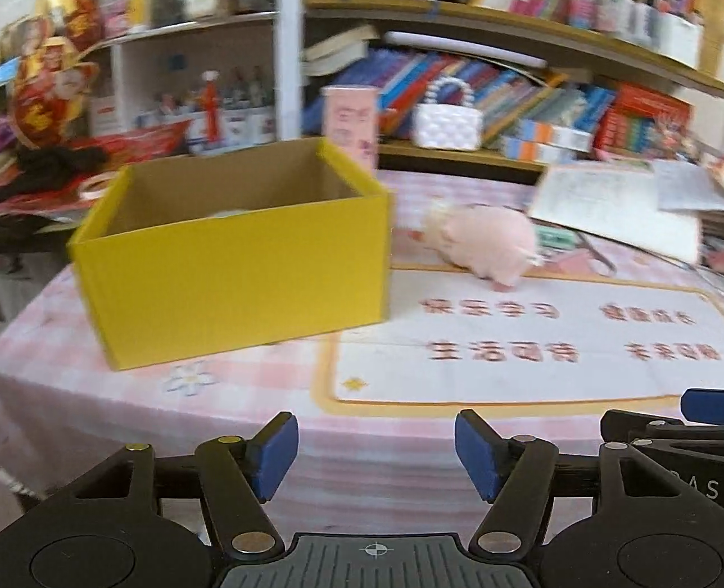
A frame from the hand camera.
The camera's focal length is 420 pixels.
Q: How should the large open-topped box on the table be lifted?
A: It should be held securely by opposite sides and kept upright so that nothing inside spills out.
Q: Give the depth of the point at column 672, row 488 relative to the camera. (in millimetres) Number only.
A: 64
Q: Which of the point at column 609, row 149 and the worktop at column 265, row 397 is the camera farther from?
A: point at column 609, row 149
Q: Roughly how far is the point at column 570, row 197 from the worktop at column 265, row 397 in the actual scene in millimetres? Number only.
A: 570
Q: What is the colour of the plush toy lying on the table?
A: The plush toy is pale pink.
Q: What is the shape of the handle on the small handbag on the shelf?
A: A beaded arch
